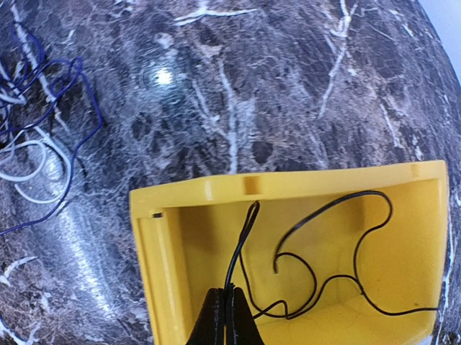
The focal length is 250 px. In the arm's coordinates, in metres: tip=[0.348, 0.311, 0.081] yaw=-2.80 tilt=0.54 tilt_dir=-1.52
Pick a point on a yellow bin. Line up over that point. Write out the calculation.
Yellow bin: pixel (188, 222)
Where the gripper would land: (208, 257)
Gap right in the image ≈ -0.014 m
Gap up in the image ≈ 0.024 m
Image right, in the arm's axes = (cos(yaw), sin(yaw)) = (cos(-2.80), sin(-2.80)) = (-0.942, -0.335)
Image up, in the arm's axes = (-sin(yaw), cos(yaw)) = (0.335, -0.942)
Move = gap right × image right + gap up × image up = -0.014 × (-0.942, -0.335) + 0.024 × (0.335, -0.942) = (0.021, -0.018) m
New position = tip + move = (0.348, 0.311) + (0.021, -0.018) = (0.369, 0.293) m
Distance to move = √(0.021² + (-0.018)²) = 0.028 m
Lined up already (within 0.02 m)? 0.028 ≥ 0.02, so no
